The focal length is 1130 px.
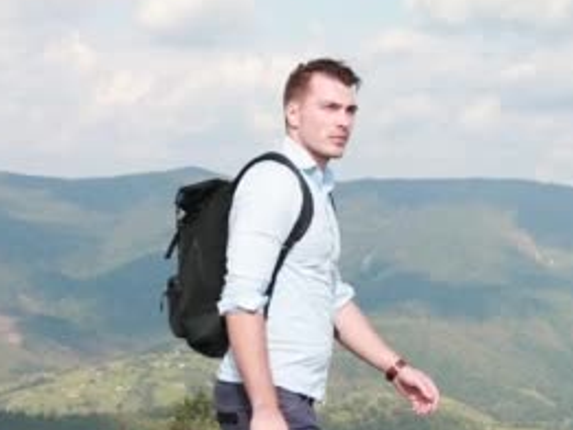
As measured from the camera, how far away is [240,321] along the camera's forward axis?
14.3ft

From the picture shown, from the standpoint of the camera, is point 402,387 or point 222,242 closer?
point 222,242

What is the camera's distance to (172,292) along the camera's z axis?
4.89 m

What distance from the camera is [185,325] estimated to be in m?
4.70

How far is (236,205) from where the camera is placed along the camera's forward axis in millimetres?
4548

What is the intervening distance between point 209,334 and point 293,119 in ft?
3.16

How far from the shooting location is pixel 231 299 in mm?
4385

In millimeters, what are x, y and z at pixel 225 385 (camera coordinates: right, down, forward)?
(-252, 707, 4740)

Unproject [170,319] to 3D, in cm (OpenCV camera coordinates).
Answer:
(-48, 44, 480)

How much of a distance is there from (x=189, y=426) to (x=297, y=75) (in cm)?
4690

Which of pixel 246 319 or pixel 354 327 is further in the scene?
pixel 354 327

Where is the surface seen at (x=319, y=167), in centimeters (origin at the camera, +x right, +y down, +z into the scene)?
(14, -20, 480)

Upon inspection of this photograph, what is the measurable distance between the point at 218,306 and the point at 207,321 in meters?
0.11

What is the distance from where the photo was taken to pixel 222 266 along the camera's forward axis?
4629 millimetres

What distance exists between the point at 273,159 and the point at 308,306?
62 centimetres

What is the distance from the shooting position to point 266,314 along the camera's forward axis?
4.60 m

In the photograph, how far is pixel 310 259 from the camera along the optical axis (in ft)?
15.2

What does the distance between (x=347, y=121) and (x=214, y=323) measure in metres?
1.00

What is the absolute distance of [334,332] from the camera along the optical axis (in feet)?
17.0

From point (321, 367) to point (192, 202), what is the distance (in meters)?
0.89
